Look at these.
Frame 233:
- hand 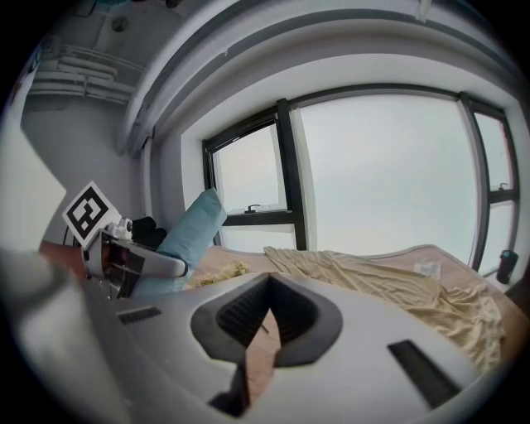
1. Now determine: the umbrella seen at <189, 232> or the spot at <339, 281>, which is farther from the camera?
the spot at <339, 281>
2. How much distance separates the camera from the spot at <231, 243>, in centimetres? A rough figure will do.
128 cm
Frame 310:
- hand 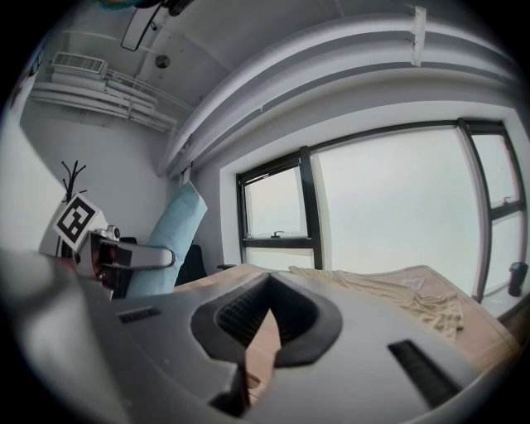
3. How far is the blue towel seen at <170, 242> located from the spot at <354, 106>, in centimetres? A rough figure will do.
119 cm
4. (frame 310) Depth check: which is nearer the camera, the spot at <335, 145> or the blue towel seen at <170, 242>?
the blue towel seen at <170, 242>
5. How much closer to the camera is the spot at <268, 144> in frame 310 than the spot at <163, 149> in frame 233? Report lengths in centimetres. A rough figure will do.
16 cm
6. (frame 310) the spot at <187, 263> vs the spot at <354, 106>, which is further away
the spot at <187, 263>
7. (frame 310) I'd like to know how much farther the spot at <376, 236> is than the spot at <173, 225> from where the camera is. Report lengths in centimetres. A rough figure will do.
65 cm
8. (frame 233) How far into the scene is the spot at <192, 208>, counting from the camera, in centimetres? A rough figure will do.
18 cm
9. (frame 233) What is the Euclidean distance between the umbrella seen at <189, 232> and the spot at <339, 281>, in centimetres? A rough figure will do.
44 cm
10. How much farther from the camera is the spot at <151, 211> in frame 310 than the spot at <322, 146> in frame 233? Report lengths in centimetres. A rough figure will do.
72 cm
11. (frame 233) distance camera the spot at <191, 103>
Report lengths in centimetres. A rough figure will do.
84 cm
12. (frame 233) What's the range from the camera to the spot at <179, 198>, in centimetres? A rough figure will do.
105 cm
